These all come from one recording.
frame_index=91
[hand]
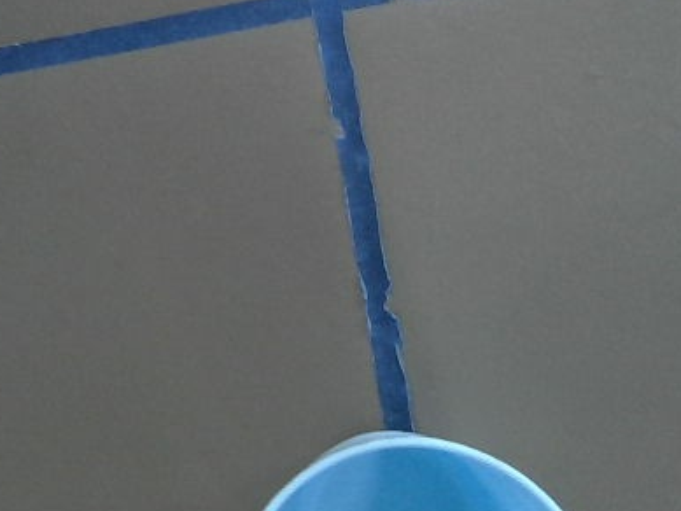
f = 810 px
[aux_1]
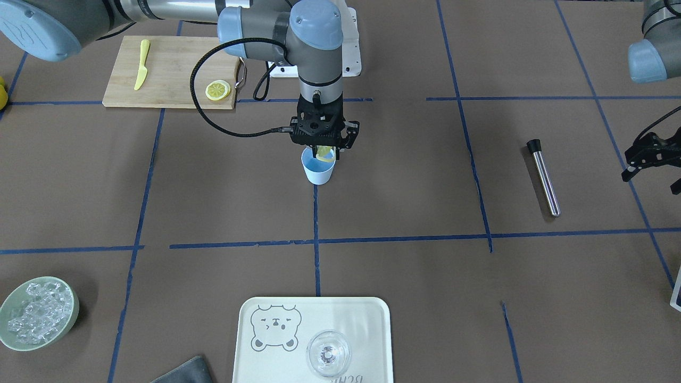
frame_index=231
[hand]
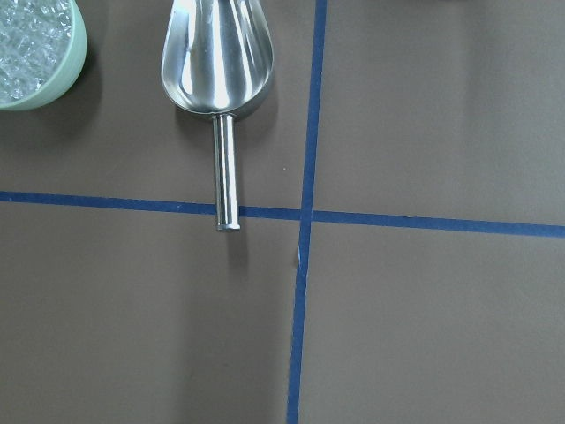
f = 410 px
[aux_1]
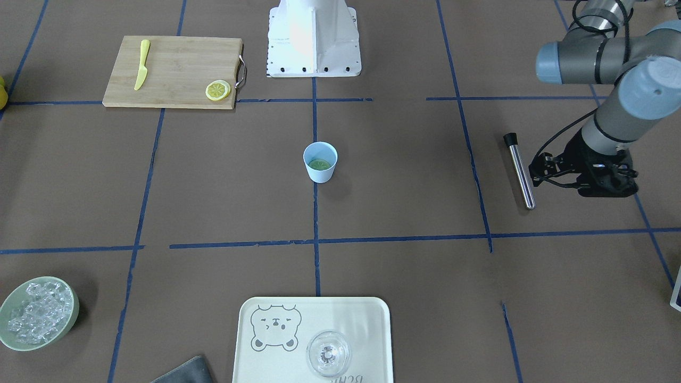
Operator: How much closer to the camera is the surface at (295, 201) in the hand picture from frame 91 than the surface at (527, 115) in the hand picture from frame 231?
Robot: 9.3 centimetres
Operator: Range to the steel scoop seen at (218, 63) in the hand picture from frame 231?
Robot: 35.9 centimetres
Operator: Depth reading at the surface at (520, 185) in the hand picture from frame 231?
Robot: 35.1 centimetres
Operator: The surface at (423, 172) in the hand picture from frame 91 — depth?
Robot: 26.2 centimetres
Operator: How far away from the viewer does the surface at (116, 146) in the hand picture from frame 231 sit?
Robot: 38.9 centimetres
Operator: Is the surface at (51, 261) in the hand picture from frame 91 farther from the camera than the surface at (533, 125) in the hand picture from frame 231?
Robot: No
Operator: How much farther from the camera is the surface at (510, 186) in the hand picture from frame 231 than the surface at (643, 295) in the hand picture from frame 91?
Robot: 9.1 centimetres
